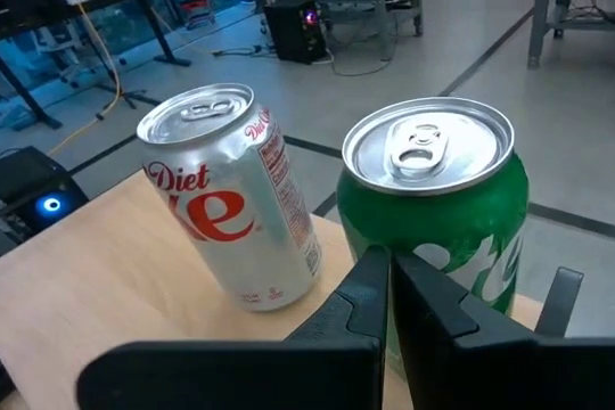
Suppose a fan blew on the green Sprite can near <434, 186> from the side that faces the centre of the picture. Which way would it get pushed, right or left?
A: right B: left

A

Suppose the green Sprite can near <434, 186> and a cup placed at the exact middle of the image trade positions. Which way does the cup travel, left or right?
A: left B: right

B

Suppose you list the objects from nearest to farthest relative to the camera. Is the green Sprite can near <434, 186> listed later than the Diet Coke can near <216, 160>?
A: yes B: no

B

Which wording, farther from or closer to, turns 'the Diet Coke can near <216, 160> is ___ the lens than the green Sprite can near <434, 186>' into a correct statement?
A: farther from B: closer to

A

